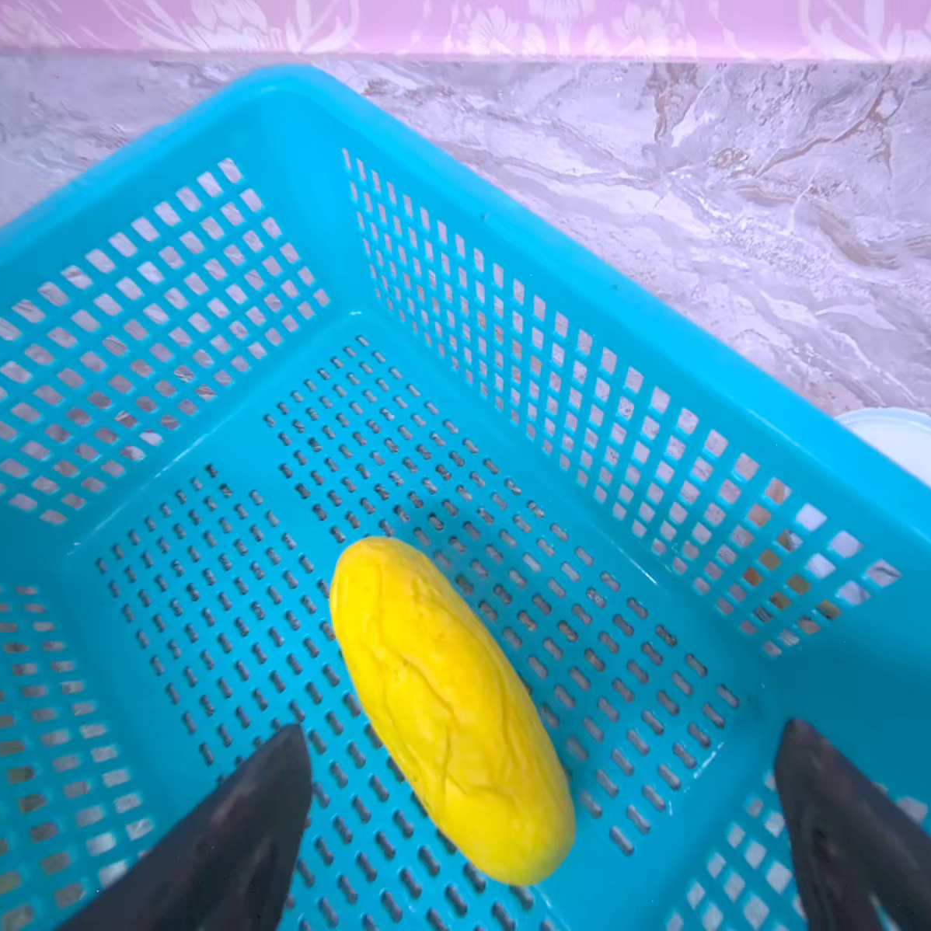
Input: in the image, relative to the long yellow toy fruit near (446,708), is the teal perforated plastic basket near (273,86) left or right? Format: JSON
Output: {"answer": "left"}
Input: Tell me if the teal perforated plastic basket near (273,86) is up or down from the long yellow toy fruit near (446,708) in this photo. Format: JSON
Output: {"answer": "up"}
